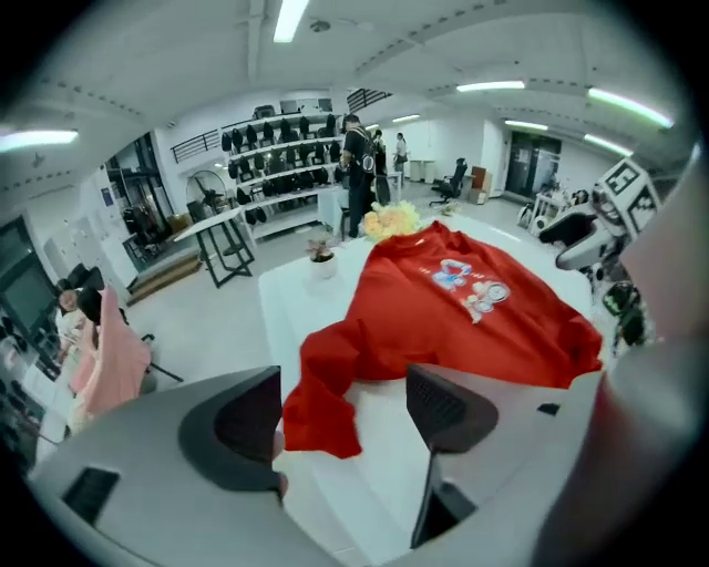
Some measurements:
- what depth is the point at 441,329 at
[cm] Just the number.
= 21.3
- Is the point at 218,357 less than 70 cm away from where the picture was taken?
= No.
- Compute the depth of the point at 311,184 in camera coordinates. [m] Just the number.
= 2.634
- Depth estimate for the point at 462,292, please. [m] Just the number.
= 0.275
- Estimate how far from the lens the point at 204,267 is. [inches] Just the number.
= 87.8
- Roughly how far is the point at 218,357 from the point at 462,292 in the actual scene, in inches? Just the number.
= 64.7
